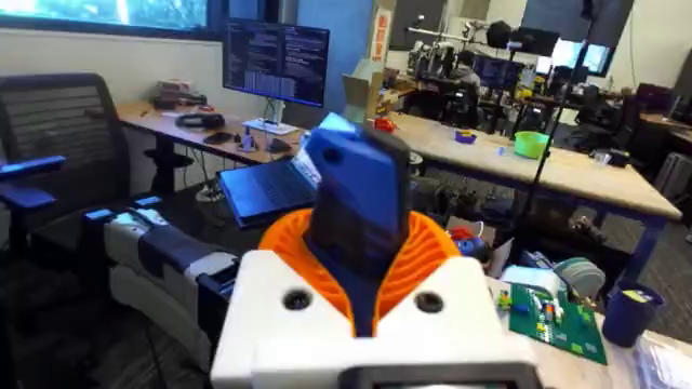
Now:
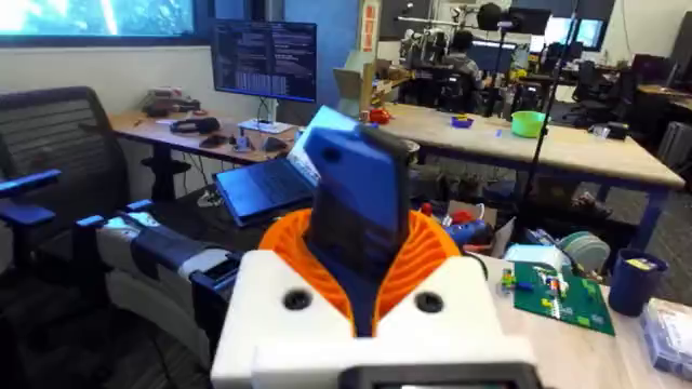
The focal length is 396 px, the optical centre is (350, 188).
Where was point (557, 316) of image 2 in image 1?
[551, 341]
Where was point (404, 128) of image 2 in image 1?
[408, 138]
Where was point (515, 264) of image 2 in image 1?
[511, 285]
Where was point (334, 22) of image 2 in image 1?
[346, 29]
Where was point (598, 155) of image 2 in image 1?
[597, 180]
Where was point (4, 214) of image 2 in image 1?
[4, 196]
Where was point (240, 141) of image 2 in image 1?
[245, 139]
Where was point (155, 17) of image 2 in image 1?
[166, 8]
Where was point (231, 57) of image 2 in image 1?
[242, 56]
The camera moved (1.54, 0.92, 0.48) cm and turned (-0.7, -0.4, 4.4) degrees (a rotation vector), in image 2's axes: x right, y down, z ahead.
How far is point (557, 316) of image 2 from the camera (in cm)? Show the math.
In image 1: (551, 341)
Lens distortion: small
Without the rotation = (551, 341) rotated by (0.7, 0.4, -4.4) degrees = (565, 320)
Parallax in x = 565 - 557 = 8 px, too small to triangulate
Depth ≈ 67.2 cm
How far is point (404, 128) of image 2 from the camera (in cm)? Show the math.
In image 1: (408, 138)
Lens distortion: small
Without the rotation = (408, 138) rotated by (0.7, 0.4, -4.4) degrees = (407, 129)
Parallax in x = 407 - 404 = 3 px, too small to triangulate
Depth ≈ 224.1 cm
